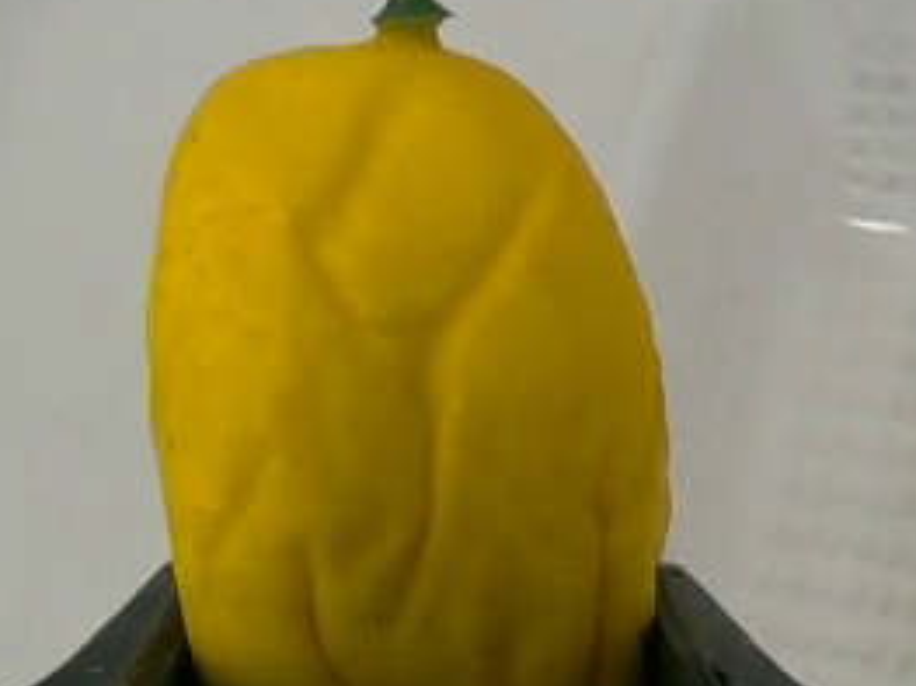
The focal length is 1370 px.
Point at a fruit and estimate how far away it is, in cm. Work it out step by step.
Pixel: (412, 437)
Opposite edges: (185, 624), (656, 572)
Apparent size = √((656 - 185)² + (624 - 572)²) = 474 px
Physical size ≈ 4.0 cm
Depth = focal length · physical size / apparent size = 1370 · 4.0 / 474 = 11.6 cm
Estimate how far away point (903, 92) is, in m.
0.412
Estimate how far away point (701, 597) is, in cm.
13.1
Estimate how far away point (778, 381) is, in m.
0.440
